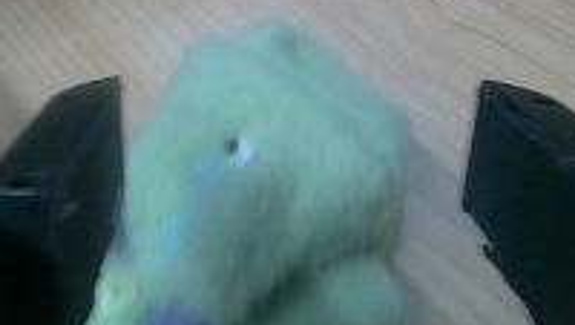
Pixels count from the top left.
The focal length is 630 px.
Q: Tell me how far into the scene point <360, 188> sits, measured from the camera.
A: Approximately 5.7 in.
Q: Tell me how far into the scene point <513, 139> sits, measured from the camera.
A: Approximately 3.5 in.
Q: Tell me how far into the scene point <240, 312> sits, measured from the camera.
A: Approximately 5.7 in.
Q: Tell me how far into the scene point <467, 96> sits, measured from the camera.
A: Approximately 8.3 in.
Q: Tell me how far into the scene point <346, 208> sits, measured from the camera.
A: Approximately 5.8 in.
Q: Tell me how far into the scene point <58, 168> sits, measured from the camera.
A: Approximately 2.9 in.
